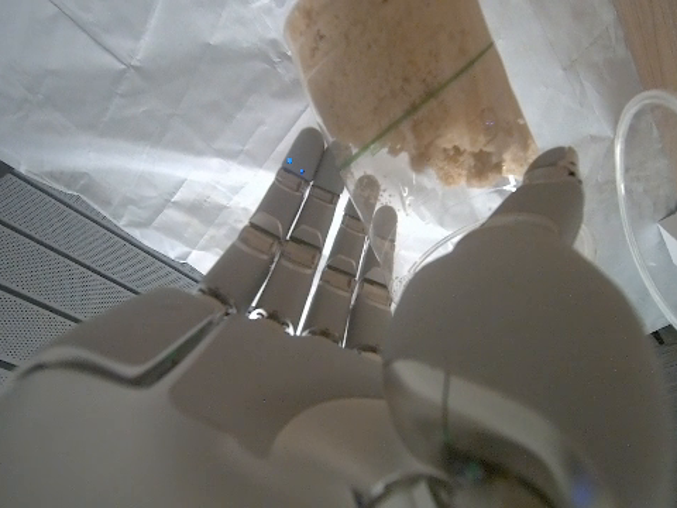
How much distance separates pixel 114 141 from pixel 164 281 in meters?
0.918

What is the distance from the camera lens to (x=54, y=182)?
0.643 m

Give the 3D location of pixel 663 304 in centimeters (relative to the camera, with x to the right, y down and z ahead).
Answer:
(80.7, 11.6, 77.0)

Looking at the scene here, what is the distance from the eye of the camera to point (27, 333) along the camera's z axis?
100.2 centimetres

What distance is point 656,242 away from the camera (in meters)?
0.675

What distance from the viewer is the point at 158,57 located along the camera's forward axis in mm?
505

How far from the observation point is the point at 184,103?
530 mm

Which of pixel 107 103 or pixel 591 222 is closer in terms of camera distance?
pixel 107 103

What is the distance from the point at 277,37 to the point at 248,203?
11.20 inches

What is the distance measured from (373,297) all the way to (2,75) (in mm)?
772

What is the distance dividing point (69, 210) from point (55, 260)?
20.7 centimetres

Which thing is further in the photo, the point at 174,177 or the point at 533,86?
the point at 174,177

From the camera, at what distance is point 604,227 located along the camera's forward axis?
2.105ft

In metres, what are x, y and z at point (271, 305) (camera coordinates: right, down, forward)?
(-0.023, 0.017, 0.109)

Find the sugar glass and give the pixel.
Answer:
(412, 92)

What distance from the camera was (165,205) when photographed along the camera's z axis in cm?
66.0

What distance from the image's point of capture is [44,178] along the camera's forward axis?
641mm
